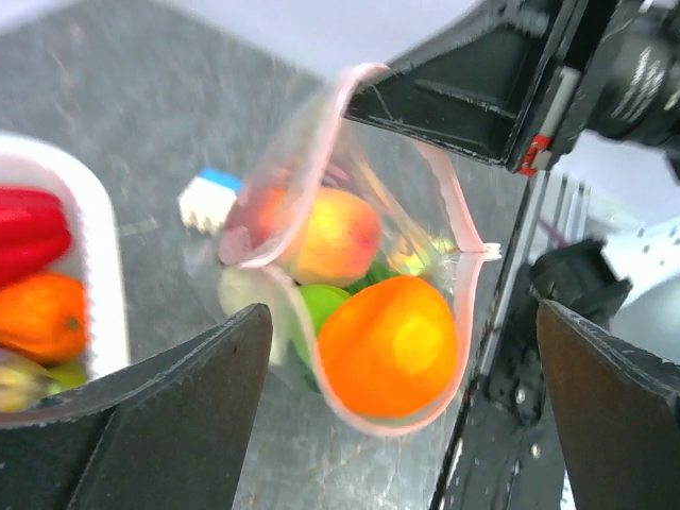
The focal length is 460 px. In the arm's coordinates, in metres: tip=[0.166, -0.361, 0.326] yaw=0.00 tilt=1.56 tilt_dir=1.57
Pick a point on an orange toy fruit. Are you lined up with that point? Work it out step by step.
Orange toy fruit: pixel (34, 316)
Where the gripper would land if it went straight down: (312, 501)
Error right in the picture ≈ -0.214 m
Error up in the picture ≈ 0.089 m
Picture right, in the arm's axes = (cos(yaw), sin(yaw)) = (cos(0.00), sin(0.00)) = (1.000, 0.000)
Picture up, in the arm's axes = (-sin(yaw), cos(yaw)) = (0.000, 1.000)
Move = error right × picture right + error up × picture up = -0.214 × (1.000, 0.000) + 0.089 × (0.000, 1.000) = (-0.214, 0.089) m
New position = tip + move = (0.166, -0.361) + (-0.214, 0.089) = (-0.048, -0.272) m
Length of the move = √((-0.214)² + 0.089²) = 0.232 m
Lined up (within 0.02 m)? 0.232 ≥ 0.02, so no
